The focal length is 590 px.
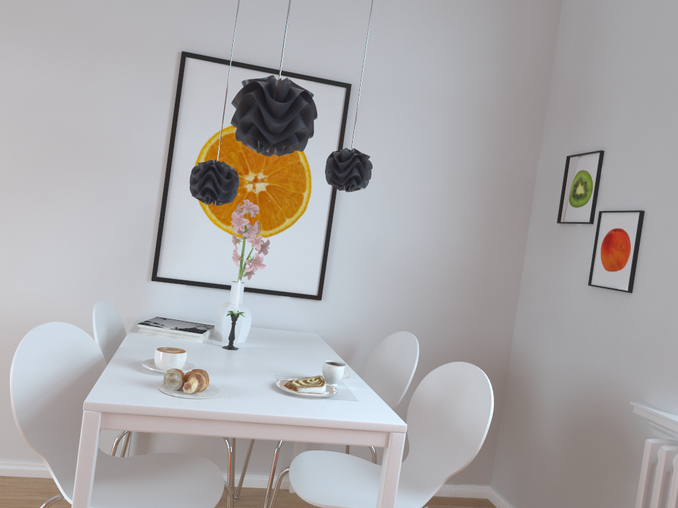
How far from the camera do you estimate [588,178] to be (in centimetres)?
262

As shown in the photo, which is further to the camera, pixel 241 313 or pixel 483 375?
pixel 241 313

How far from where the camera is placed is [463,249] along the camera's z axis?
9.82ft

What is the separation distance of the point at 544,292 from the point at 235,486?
1.76m

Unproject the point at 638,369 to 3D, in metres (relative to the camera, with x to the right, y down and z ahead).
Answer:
(1.19, 0.46, 2.20)

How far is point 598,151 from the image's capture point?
257cm

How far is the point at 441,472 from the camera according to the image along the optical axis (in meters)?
1.95

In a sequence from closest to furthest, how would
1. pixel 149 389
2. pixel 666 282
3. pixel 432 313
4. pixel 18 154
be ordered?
pixel 149 389, pixel 666 282, pixel 18 154, pixel 432 313

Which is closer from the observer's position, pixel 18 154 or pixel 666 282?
pixel 666 282

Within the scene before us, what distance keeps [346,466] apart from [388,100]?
1.71 metres

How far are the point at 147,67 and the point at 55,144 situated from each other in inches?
20.9

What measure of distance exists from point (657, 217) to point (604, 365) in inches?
24.6

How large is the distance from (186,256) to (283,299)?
1.64ft

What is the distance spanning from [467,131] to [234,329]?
1575 millimetres

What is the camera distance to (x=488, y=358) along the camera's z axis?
3.05 m

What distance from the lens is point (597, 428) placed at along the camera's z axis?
237cm

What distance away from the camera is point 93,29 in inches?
102

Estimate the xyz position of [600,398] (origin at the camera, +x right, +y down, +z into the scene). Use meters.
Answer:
(1.13, 0.61, 2.38)

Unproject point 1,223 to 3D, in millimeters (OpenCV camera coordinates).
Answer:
(-1392, -106, 2555)

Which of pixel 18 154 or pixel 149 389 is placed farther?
pixel 18 154

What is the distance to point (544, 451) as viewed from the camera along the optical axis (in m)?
2.68

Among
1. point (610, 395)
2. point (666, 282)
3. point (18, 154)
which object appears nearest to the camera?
point (666, 282)

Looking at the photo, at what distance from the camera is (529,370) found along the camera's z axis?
9.47ft
